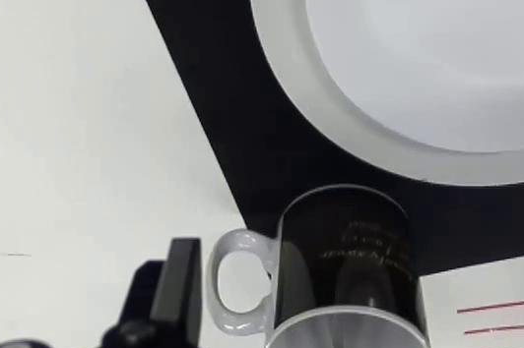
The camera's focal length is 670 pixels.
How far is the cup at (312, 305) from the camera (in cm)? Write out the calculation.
Real size ≈ 11.2 cm
Endpoints: (215, 322), (420, 287)
Size in the image = sqrt((420 - 215)^2 + (322 - 287)^2) = 208 px
Depth = focal length * real size / size in the image = 670 * 11.2 / 208 = 36.1 cm
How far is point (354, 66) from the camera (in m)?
0.34
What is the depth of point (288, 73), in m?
0.34
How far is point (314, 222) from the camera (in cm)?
38.8
